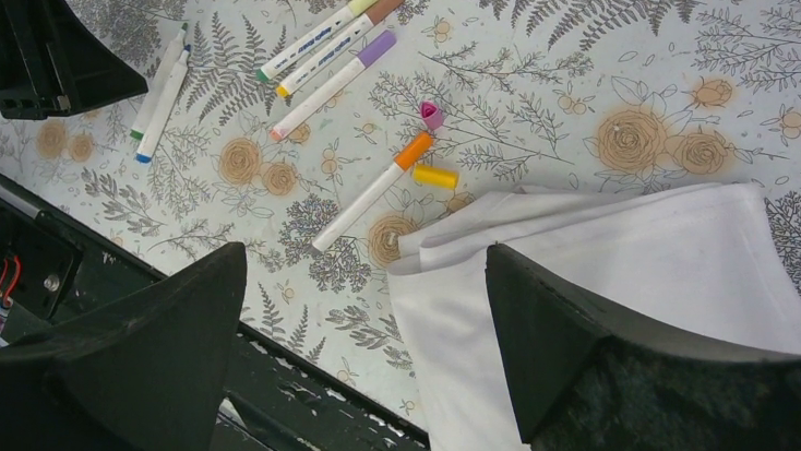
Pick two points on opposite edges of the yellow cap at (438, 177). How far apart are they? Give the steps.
Actual size ≈ 3.2 cm
Endpoints: (412, 172), (457, 181)
Size in pixels = sqrt((457 - 412)^2 + (181 - 172)^2) = 46 px
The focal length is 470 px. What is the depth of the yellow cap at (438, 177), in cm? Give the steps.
Depth = focal length * actual size / size in pixels = 470 * 3.2 / 46 = 32.7 cm
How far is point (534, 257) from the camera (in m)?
0.296
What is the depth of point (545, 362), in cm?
9.9
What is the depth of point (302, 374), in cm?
35.3
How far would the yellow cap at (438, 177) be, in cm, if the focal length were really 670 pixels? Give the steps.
Depth = focal length * actual size / size in pixels = 670 * 3.2 / 46 = 46.6 cm
